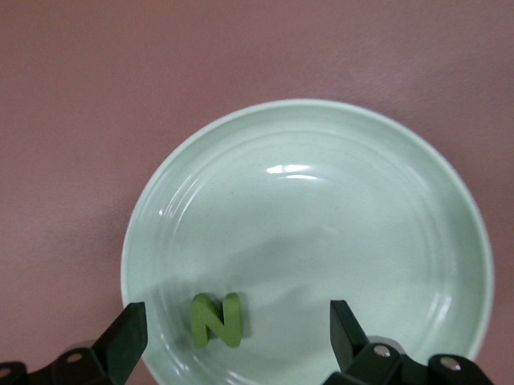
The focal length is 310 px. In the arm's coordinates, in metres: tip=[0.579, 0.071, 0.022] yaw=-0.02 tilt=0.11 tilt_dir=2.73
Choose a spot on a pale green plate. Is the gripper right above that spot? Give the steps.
Pale green plate: at (361, 201)
Where the gripper would land: (245, 286)
Offset right in the picture ≈ 0.070 m
Offset up in the picture ≈ 0.052 m
Picture right, in the arm's axes = (cos(yaw), sin(yaw)) = (cos(-0.02), sin(-0.02)) = (1.000, -0.020)
Picture up, in the arm's axes = (-sin(yaw), cos(yaw)) = (0.020, 1.000)
Move = offset right × picture right + offset up × picture up = 0.070 × (1.000, -0.020) + 0.052 × (0.020, 1.000) = (0.071, 0.051) m
Goal = tip + move = (0.579, 0.071) + (0.071, 0.051) = (0.650, 0.122) m
Length of the move = √(0.071² + 0.051²) = 0.087 m
Lined up (within 0.02 m)? 0.087 ≥ 0.02, so no
